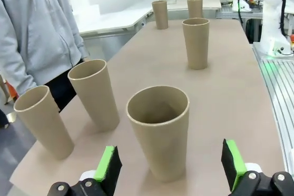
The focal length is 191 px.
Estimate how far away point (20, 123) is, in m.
2.012
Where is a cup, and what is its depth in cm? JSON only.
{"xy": [159, 129], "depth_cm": 22.9}
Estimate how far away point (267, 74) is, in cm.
78.7
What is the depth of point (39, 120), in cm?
31.8
